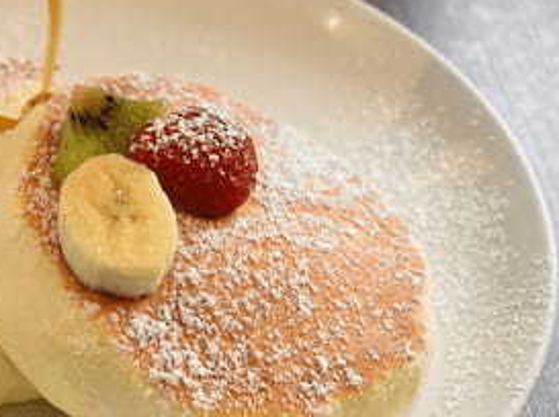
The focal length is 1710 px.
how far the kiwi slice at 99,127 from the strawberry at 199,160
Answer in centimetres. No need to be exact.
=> Around 3 cm.
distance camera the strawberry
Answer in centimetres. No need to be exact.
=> Around 40 cm.
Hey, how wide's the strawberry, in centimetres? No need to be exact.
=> Around 3 cm.
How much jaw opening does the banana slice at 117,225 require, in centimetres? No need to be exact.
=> Around 3 cm.
